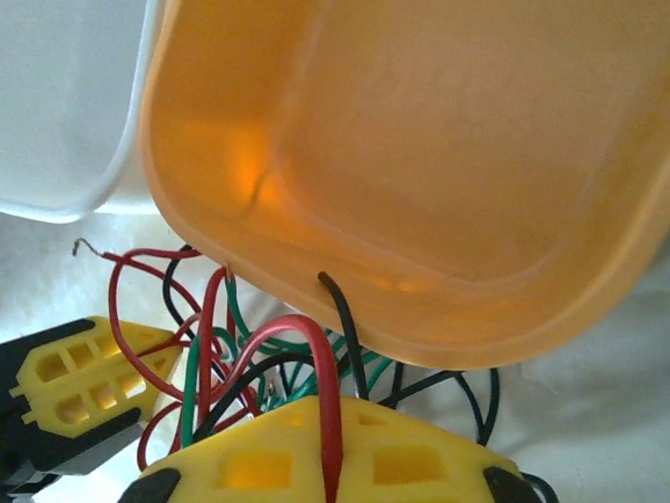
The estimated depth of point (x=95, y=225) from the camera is 27.0 centimeters.
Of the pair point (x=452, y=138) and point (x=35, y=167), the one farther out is point (x=35, y=167).
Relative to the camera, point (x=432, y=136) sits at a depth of 17.9 centimeters.
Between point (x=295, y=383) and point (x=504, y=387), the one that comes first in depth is point (x=504, y=387).
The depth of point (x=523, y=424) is 16.3 centimeters.
